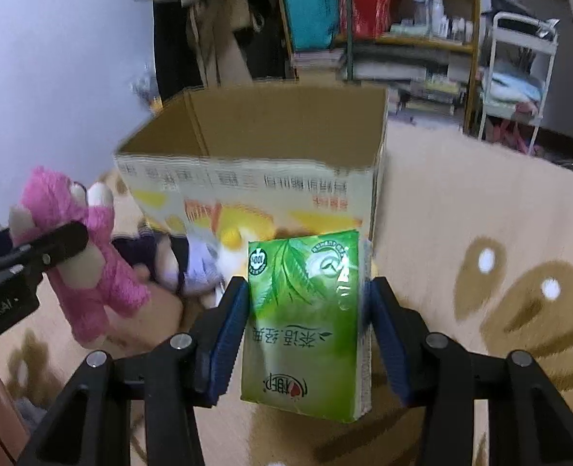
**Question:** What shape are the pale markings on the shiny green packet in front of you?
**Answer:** Circles

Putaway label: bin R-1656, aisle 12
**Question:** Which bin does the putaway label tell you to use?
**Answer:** The label says to use bin R-1656.

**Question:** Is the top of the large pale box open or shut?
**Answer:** It is open

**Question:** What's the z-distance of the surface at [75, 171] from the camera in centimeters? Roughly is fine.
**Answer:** Around 99cm.

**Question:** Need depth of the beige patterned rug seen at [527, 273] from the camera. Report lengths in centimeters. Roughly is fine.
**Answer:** Around 21cm.

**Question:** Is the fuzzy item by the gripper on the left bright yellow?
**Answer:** No, the fuzzy item by the left gripper is pink.

